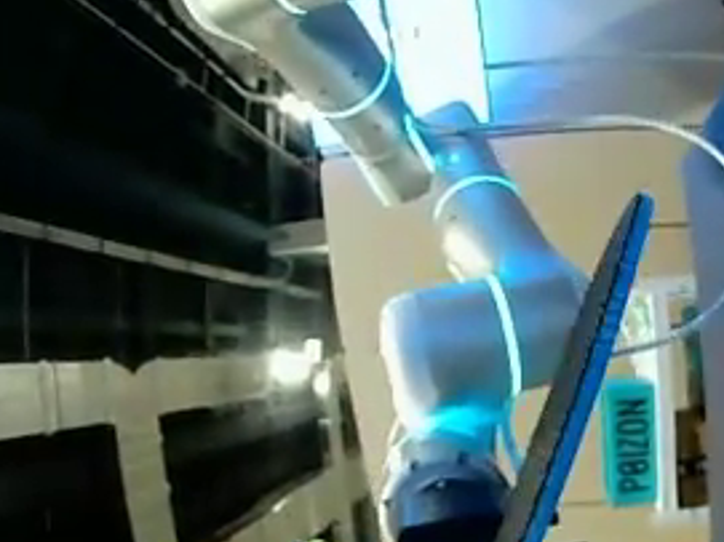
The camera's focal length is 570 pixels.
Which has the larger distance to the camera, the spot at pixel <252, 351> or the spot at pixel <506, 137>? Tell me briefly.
The spot at pixel <252, 351>.

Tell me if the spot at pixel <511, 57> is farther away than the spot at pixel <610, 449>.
yep

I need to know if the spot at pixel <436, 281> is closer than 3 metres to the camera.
yep

